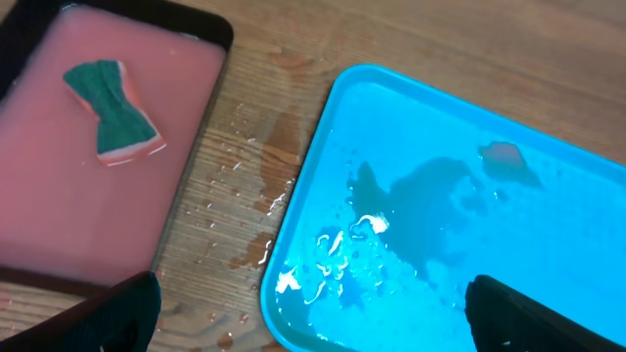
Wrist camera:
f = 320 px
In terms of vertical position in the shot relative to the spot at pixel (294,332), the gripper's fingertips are further up.
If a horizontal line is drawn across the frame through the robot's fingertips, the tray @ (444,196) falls above it.
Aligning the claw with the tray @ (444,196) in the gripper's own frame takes 13.8 centimeters to the right and 9.4 centimeters down.
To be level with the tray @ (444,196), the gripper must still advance 22.2 centimeters.
